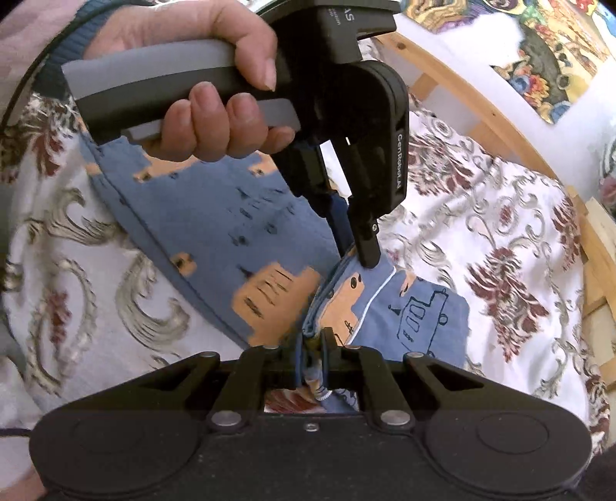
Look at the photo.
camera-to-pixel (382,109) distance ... 12.1 cm
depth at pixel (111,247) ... 16.9 cm
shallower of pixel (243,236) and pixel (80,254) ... Pixel (80,254)
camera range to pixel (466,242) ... 38.7 cm
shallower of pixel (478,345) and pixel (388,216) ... Pixel (478,345)
